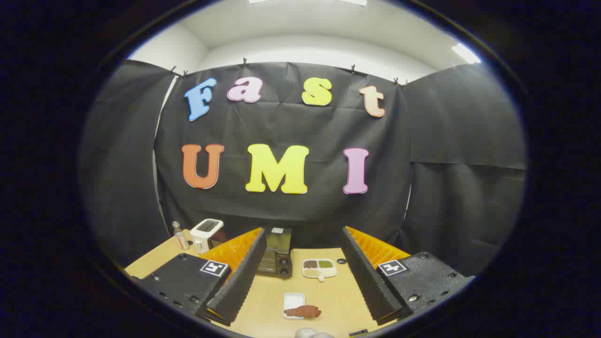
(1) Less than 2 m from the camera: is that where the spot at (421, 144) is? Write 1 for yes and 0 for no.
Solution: 1
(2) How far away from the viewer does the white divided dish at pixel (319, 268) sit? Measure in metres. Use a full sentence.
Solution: Measured from the camera, the white divided dish at pixel (319, 268) is 0.564 m away.
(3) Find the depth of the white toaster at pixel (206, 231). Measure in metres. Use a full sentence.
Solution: The camera is separated from the white toaster at pixel (206, 231) by 0.567 m.
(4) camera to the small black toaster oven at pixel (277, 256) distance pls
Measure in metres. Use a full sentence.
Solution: By my estimate, the small black toaster oven at pixel (277, 256) is 0.450 m from the camera.
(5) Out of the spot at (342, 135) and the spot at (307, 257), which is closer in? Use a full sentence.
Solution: Of the spot at (342, 135) and the spot at (307, 257), nearest the camera position is the spot at (307, 257).
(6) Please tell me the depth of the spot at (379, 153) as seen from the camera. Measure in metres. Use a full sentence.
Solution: From the viewpoint of this photo, the spot at (379, 153) is 0.846 m away.
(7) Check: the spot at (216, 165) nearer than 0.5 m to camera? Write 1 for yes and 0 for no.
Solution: 0
